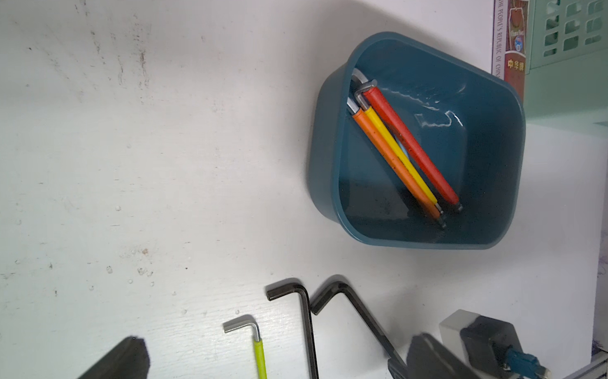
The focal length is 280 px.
1. how far is the spot at x=207, y=35 from the spot at x=120, y=213 in real life
In centimetres, please. Number only.
15.3
2. Depth of the spot at x=8, y=308 from the viewer, in centimetres? Number only.
17.4
3. Which object lies further away from the lens, the spot at x=310, y=126 or the spot at x=207, y=35?
spot at x=310, y=126
4. Looking at this photo, what's the depth of the spot at x=120, y=213, in centimetres? Number only.
20.3
5. What's the camera depth reading for the spot at x=4, y=96, in centimetres? Number only.
16.7
6. From where this photo was taken, how far away is the spot at x=46, y=181, in centimetres? Number only.
18.0
7. Depth estimate for the spot at x=398, y=266, please. In centimetres, please. Number only.
34.4
